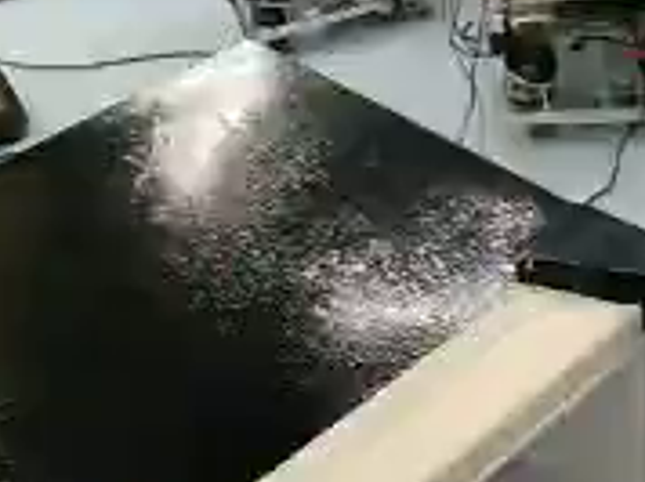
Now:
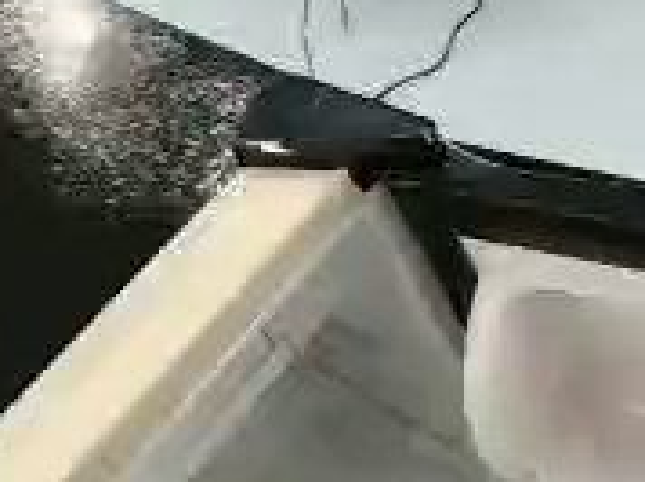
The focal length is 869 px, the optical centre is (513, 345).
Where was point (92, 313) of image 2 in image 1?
[349, 400]
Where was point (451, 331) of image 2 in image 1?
out of view
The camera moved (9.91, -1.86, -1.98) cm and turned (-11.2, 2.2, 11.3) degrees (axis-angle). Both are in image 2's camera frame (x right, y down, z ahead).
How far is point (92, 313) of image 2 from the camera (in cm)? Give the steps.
In image 1: (349, 400)
Lens distortion: small
Without the rotation = (349, 400) rotated by (11.2, -2.2, -11.3) degrees = (311, 265)
Shift in x = 311 - 92 = 219 px
Pixels from centre = 311 - 513 = -202 px
Depth = (focal length * move right - pixels from centre * move ahead) / shift = (869 * 9.91 - (-202) * (-1.98)) / 219 = (8611.79 - 399.96) / 219 = 8211.83 / 219 = 37.5 cm
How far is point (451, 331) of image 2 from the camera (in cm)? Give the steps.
In image 1: out of view, so can't triangulate
Estimated depth: about 49.9 cm
